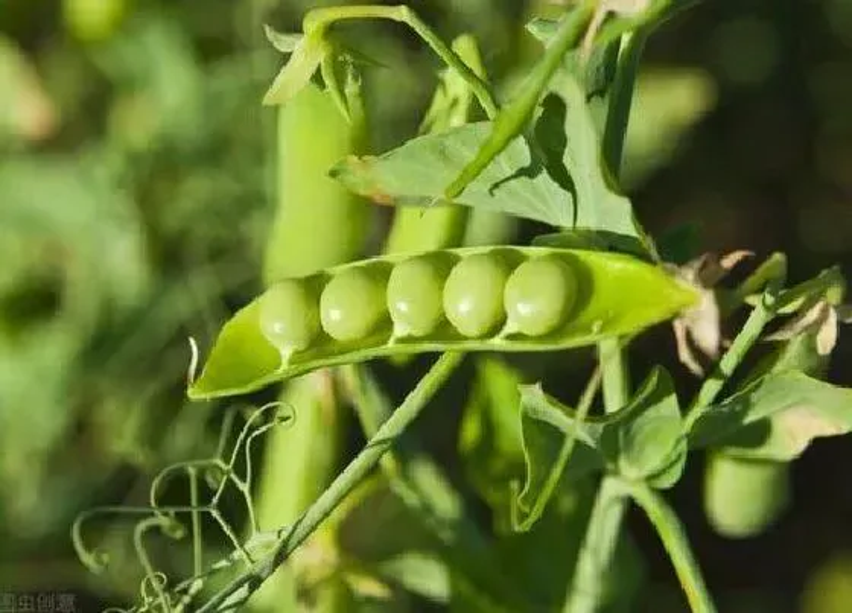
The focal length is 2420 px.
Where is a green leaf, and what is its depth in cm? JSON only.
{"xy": [511, 174], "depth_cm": 34.3}
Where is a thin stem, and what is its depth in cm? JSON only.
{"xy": [416, 26], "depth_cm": 32.9}
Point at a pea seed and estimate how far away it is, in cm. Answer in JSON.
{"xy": [476, 294], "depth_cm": 33.4}
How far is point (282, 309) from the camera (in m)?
0.340
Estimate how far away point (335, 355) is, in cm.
34.3
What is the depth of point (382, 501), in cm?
45.0
